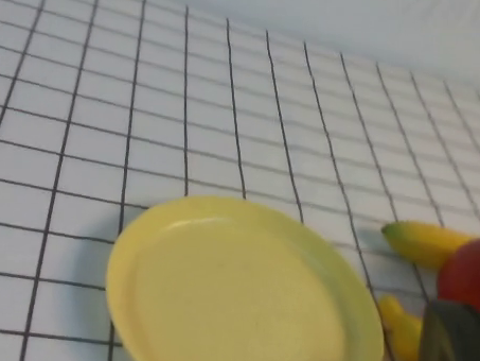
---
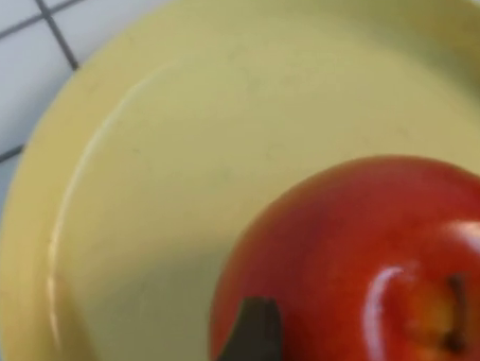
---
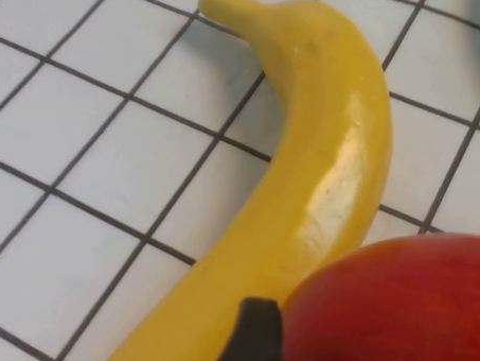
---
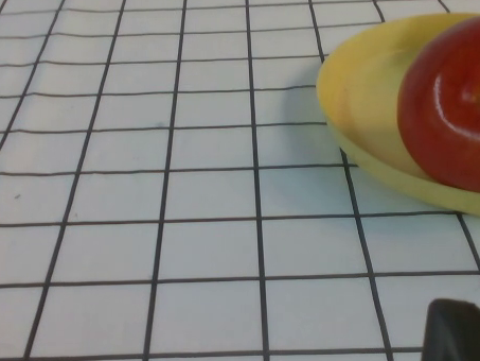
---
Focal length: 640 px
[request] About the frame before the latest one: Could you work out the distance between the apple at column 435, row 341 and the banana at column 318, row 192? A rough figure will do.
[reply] Around 3 inches.
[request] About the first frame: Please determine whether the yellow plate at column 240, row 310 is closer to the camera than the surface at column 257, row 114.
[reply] Yes.
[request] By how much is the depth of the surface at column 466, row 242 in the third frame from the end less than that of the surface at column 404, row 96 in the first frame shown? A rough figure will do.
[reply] 24 inches.
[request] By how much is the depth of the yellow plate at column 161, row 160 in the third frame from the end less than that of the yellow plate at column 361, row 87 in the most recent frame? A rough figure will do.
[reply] 7 inches.
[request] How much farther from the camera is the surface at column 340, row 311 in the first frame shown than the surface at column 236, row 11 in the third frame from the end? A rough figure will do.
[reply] 9 inches.
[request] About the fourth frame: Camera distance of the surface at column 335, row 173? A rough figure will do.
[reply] Around 13 inches.
